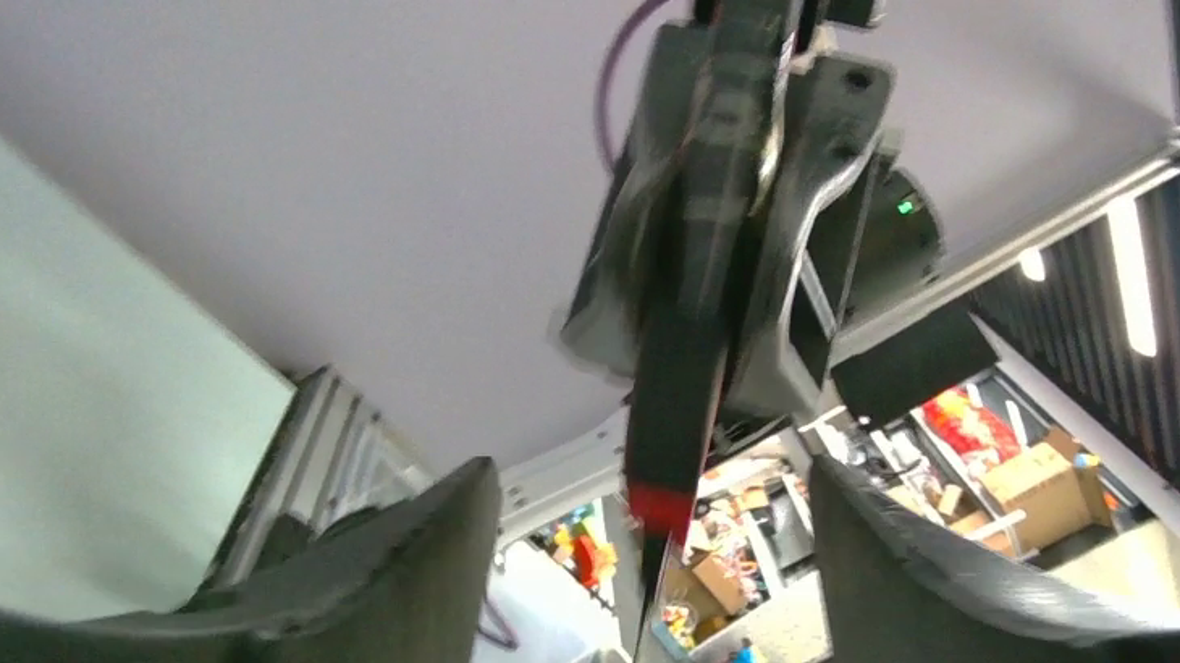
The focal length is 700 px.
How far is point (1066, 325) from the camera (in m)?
4.248
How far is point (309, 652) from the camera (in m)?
0.074
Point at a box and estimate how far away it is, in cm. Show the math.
Position in the image: (1033, 484)
Endpoints: (1017, 457), (1062, 537)
Span in pixels = sqrt((1062 - 1017)^2 + (537 - 457)^2) = 92 px
True span ≈ 54.6 cm
Depth = focal length * true span / span in pixels = 700 * 54.6 / 92 = 415.4 cm
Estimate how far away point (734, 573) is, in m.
3.991
